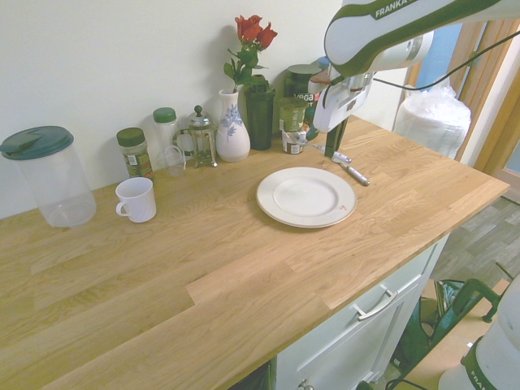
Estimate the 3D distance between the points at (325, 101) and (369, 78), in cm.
10.6
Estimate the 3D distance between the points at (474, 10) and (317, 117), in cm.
31.0
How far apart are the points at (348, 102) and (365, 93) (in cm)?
9.2
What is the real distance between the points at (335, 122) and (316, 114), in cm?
4.7
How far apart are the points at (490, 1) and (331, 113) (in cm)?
30.1
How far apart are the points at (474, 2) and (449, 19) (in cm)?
3.0
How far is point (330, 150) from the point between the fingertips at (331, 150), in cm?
1.1
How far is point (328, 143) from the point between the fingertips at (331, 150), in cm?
2.8
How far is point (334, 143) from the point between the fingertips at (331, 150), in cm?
3.4
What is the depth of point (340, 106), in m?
0.64
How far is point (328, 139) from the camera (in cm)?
73.9
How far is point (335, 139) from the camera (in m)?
0.73
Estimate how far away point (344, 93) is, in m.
0.62
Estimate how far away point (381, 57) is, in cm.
48.5
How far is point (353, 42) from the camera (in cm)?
46.4
